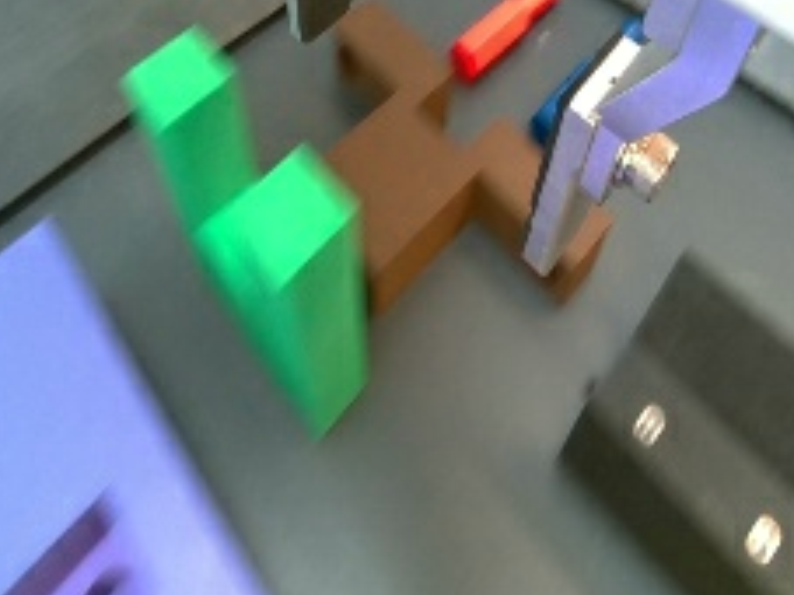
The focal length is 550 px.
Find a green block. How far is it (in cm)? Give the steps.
Pixel: (187, 96)
Edges: (153, 147), (239, 109)
Apparent size = √((239 − 153)² + (147 − 109)²) = 94 px
Real size ≈ 3.4 cm
Depth = focal length × real size / apparent size = 550 × 3.4 / 94 = 19.9 cm
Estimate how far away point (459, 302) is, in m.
0.278
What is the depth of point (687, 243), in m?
0.294
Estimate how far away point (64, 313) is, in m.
0.213
